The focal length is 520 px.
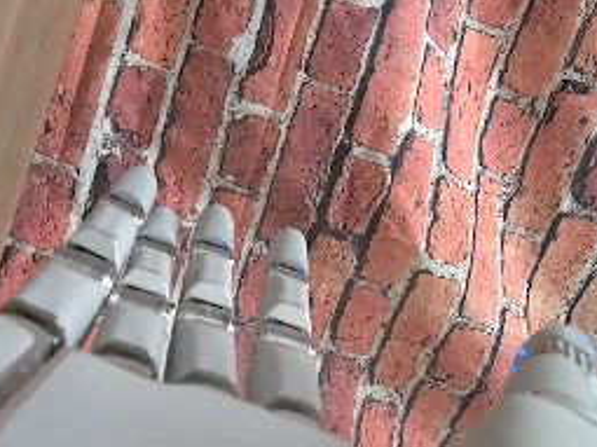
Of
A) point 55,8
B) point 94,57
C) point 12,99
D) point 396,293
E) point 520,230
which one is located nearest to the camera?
point 12,99

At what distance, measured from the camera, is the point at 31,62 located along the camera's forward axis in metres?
0.452

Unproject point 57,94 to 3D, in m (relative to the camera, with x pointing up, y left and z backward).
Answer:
(0.135, 0.278, -0.584)

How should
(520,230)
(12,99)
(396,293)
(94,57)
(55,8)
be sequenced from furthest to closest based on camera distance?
(520,230), (396,293), (94,57), (55,8), (12,99)

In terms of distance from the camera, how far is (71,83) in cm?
58.6

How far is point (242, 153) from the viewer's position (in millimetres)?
622

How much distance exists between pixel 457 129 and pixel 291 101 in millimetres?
222

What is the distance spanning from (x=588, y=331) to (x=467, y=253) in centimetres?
24.5

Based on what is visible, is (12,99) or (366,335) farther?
(366,335)

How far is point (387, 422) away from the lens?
0.716 meters

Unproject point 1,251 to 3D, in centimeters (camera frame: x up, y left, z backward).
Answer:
(-2.8, 31.5, -52.0)

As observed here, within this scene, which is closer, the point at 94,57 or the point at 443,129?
the point at 94,57

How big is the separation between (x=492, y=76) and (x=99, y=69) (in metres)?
0.492

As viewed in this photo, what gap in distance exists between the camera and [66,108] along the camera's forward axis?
0.585 m

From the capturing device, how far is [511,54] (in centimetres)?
71.3

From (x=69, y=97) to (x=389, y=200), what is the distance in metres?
0.388

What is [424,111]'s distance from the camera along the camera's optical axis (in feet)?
2.123

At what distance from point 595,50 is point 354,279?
0.388 meters

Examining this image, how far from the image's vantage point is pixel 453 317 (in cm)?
67.0

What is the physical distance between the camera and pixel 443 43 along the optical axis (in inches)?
26.67

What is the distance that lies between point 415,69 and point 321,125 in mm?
123

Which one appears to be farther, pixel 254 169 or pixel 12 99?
pixel 254 169

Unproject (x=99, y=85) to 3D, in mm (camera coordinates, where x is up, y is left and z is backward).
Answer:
(145, 231, -593)
